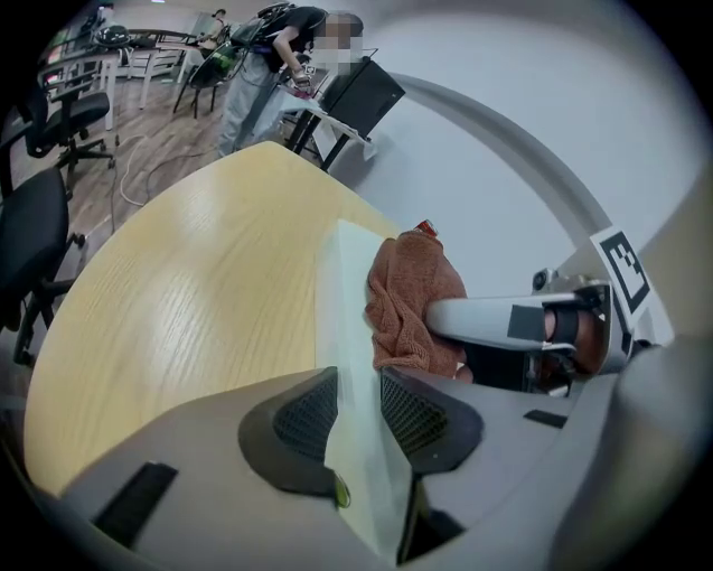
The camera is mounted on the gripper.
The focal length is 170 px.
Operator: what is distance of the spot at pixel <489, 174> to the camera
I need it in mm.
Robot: Roughly 720 millimetres
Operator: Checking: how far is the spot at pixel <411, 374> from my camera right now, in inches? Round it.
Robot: Roughly 4 inches
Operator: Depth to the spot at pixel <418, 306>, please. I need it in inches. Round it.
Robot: Roughly 5 inches
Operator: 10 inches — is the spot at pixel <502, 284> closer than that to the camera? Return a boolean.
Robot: False
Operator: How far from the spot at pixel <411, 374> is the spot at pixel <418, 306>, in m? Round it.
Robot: Roughly 0.05 metres
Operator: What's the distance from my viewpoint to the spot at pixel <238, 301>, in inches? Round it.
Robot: Roughly 5 inches
